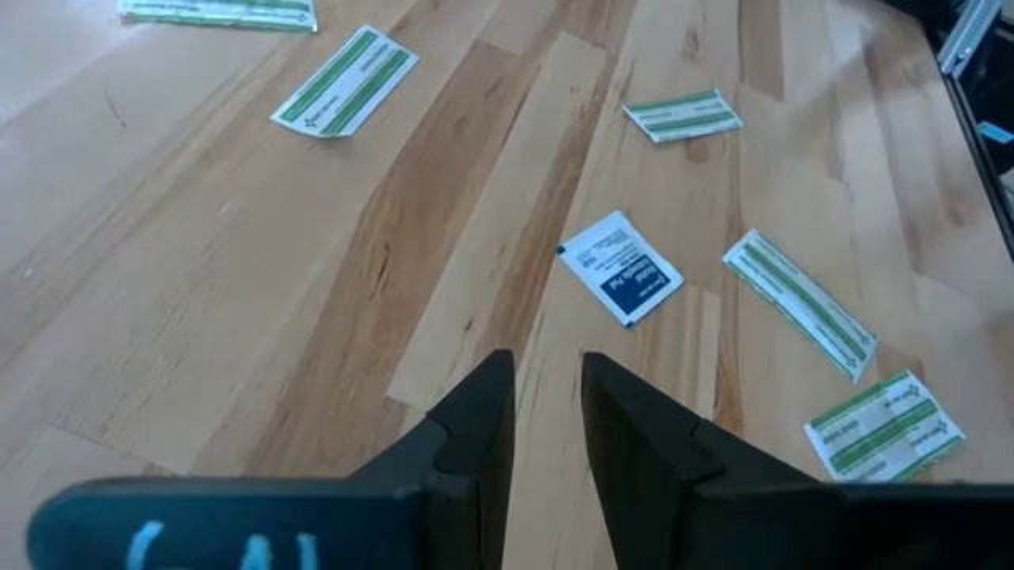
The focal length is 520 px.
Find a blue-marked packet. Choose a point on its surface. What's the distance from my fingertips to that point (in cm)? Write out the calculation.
Where the fingertips would meet: at (558, 379), depth ≈ 11.0 cm
Blue-marked packet: at (607, 254), depth ≈ 25.3 cm
Ahead = object depth - fingertip depth = 25.3 - 11.0 = 14.3 cm
Right of the fingertips ≈ 3.8 cm
Down from the fingertips ≈ -3.7 cm
Total distance = sqrt(ahead^2 + right^2 + down^2) = sqrt(14.3^2 + 3.8^2 + (-3.7)^2) = 15.3 cm
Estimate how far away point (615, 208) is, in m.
0.272
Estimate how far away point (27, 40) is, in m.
0.220
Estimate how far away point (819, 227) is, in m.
0.316
